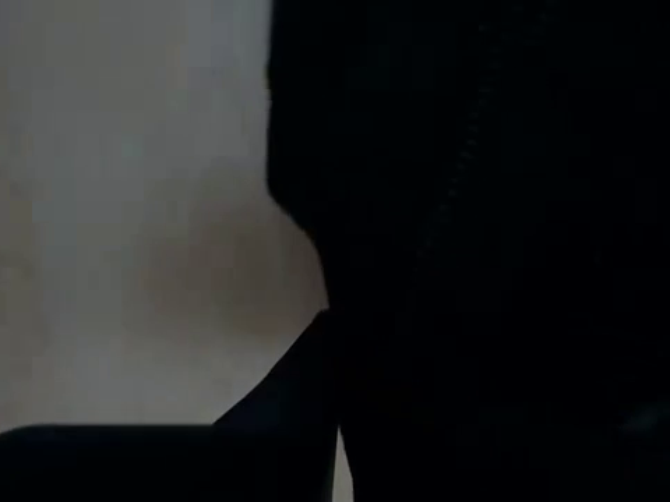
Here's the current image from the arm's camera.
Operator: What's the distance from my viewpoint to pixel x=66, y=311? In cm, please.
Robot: 14.0
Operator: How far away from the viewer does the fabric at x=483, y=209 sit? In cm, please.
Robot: 14.9
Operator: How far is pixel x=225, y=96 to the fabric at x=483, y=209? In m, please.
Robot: 0.089
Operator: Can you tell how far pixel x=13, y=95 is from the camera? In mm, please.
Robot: 130
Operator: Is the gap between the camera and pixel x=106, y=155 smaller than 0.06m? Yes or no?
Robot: No.
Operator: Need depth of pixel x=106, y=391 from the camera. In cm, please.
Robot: 14.5
